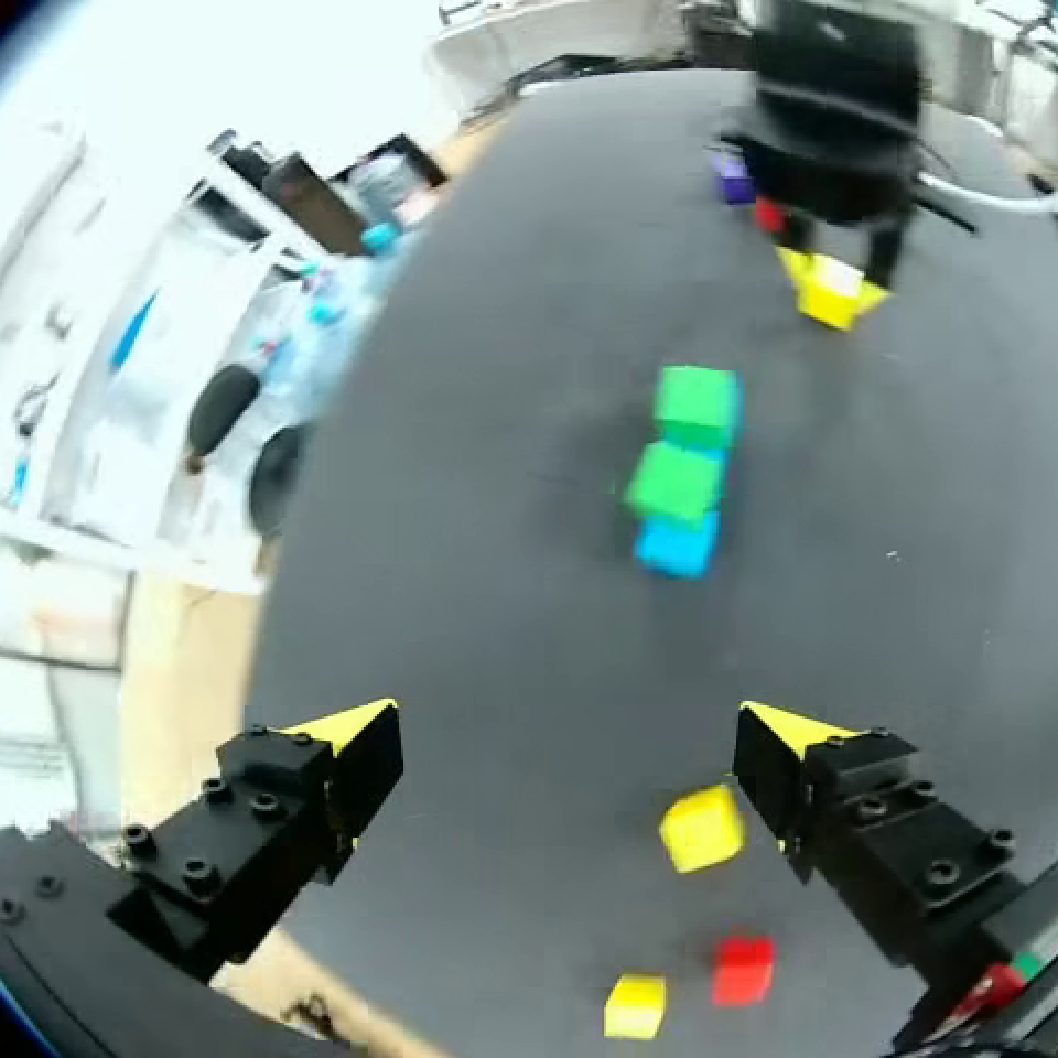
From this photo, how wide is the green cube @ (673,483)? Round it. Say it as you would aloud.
Four centimetres
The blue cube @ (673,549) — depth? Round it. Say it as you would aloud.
Twenty-two centimetres
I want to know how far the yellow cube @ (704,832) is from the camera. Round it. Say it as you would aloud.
Eighteen centimetres
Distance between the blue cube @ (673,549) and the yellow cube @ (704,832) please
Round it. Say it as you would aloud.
Fourteen centimetres
